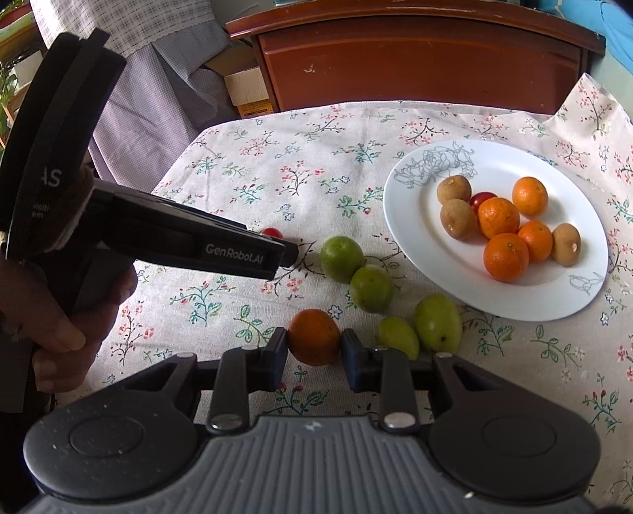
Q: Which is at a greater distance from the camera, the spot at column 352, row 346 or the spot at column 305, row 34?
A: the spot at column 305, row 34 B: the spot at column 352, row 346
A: A
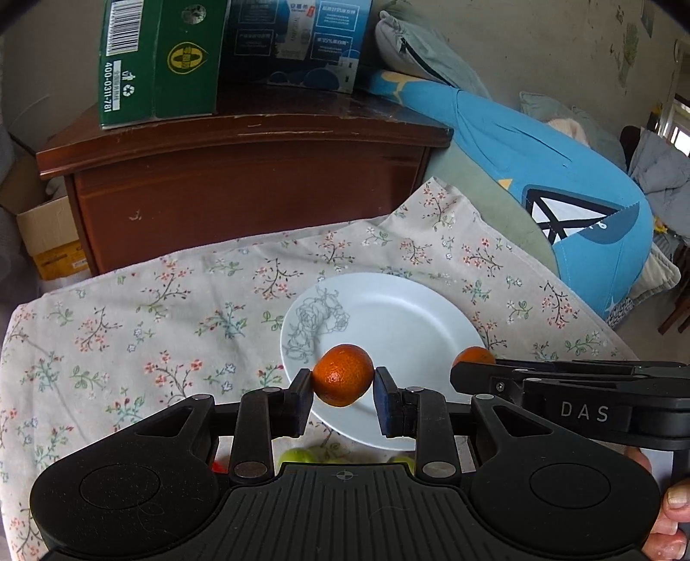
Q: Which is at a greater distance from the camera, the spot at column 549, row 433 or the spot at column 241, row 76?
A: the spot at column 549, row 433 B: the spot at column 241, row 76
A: B
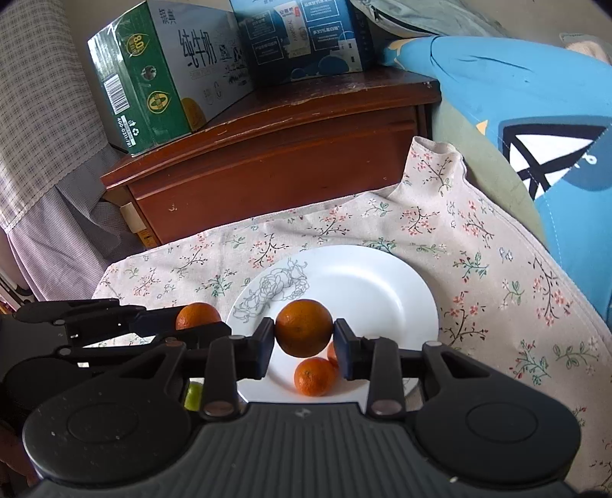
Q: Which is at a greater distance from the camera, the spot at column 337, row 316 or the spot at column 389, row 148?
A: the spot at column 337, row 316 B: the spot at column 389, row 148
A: B
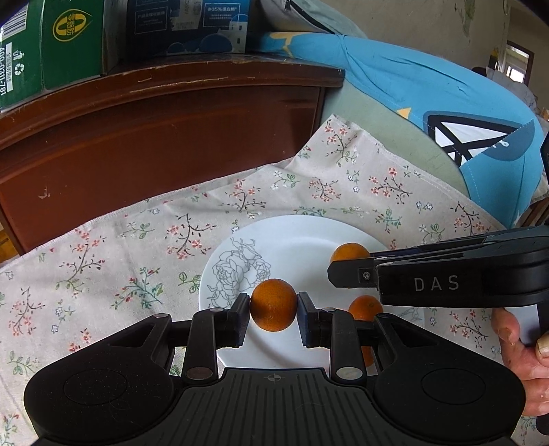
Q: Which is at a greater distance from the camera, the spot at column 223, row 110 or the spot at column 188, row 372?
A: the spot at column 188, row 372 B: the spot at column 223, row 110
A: B
